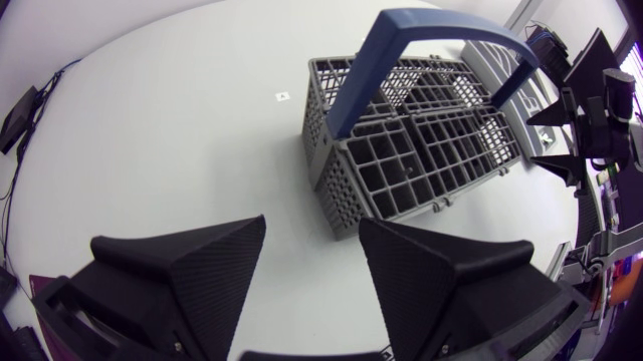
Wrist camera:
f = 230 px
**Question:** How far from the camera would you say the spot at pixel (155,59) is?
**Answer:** Roughly 32.4 centimeters

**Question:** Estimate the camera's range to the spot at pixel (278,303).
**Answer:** Roughly 20.4 centimeters

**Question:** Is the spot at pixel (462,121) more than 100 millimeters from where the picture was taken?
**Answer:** Yes

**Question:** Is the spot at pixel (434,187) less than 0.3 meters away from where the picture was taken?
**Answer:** Yes

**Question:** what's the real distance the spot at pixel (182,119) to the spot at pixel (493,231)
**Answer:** Roughly 50.1 centimeters

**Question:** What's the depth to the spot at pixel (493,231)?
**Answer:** Roughly 26.6 centimeters

